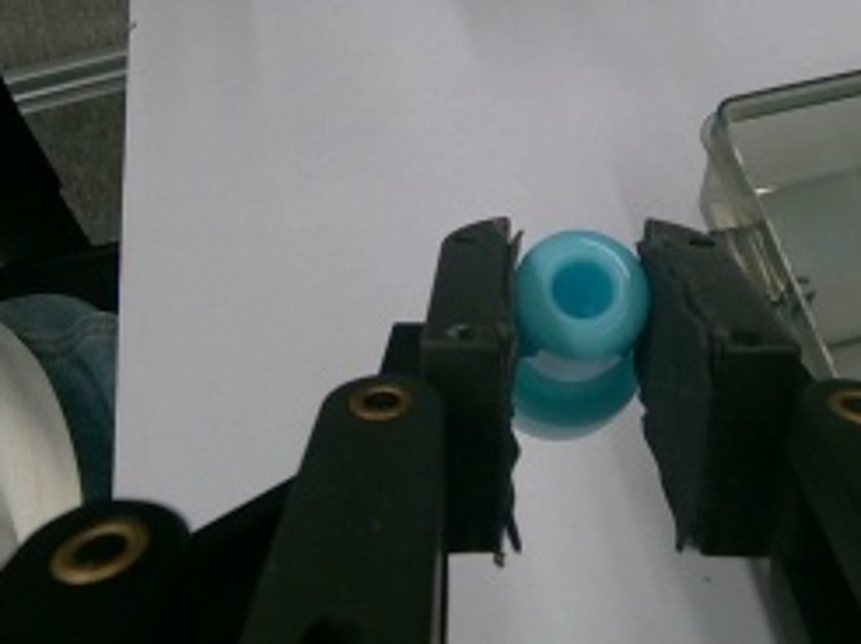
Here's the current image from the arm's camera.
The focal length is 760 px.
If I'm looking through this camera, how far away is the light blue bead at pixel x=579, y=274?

8.3 centimetres

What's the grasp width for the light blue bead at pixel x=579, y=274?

1.5 centimetres

